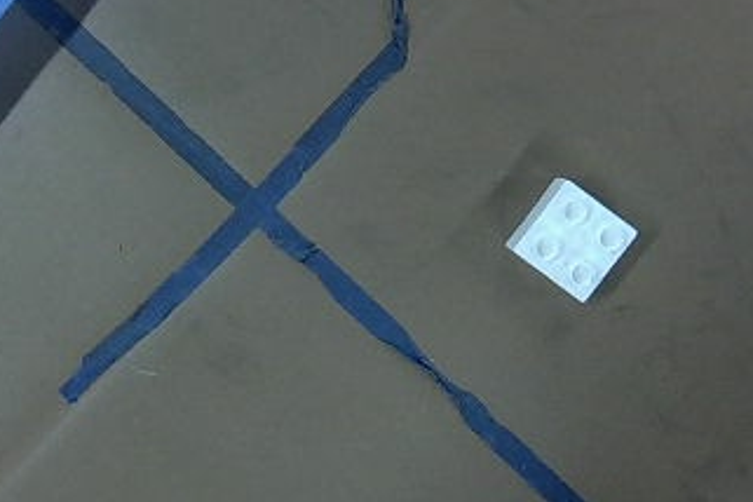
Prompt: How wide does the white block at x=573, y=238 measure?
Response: ~34 millimetres

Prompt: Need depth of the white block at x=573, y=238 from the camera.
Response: ~378 millimetres

